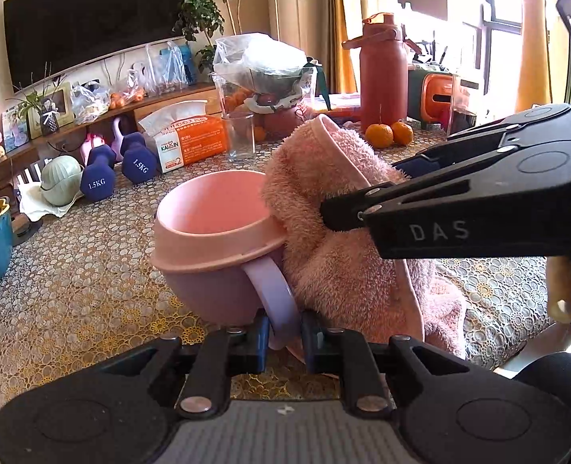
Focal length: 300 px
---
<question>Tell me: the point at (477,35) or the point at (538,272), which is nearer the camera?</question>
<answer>The point at (538,272), I think.</answer>
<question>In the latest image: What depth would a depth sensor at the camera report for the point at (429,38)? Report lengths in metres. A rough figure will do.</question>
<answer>1.7 m from the camera.</answer>
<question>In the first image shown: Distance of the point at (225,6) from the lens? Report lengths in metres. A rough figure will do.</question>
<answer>Close to 1.4 m.</answer>
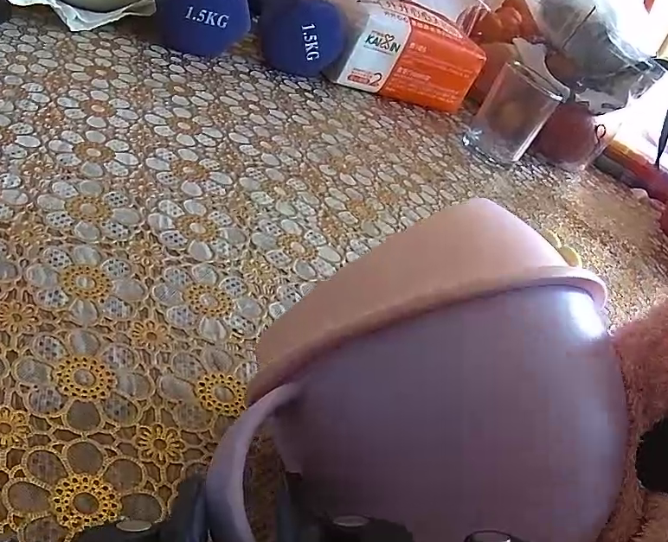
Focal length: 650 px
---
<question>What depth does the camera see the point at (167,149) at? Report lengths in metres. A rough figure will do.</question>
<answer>Depth: 0.3 m.</answer>
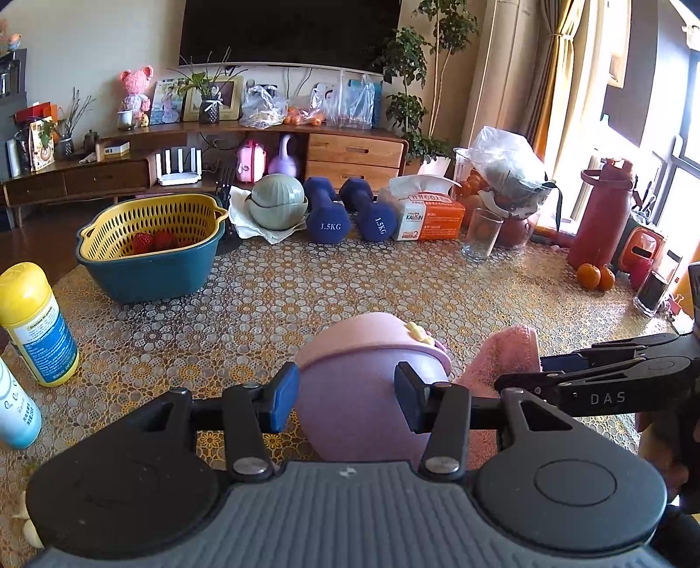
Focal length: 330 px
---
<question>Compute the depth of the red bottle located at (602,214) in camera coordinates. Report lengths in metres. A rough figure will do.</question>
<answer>It's about 0.5 m away.</answer>
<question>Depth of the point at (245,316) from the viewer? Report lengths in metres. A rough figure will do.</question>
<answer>It's about 0.3 m away.</answer>
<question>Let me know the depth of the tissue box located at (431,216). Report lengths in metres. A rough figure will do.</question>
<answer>It's roughly 0.5 m from the lens.</answer>
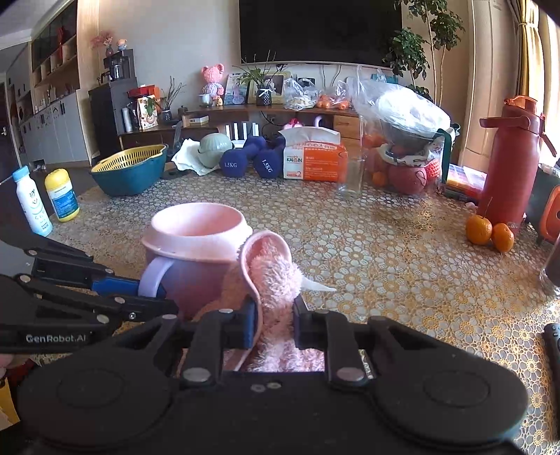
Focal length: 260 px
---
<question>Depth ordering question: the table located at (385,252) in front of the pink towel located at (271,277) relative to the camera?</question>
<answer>No</answer>
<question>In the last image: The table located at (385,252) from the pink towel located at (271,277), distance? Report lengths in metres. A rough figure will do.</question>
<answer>That's roughly 0.3 m.</answer>
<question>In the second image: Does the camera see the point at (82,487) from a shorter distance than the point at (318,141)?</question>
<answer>Yes</answer>
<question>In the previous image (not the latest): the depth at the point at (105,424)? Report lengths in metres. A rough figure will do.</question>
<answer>About 0.2 m.</answer>
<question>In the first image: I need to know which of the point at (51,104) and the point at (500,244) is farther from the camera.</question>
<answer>The farther one is the point at (51,104).</answer>
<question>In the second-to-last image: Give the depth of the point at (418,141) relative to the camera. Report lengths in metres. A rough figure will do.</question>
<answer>Somewhere near 1.7 m.</answer>
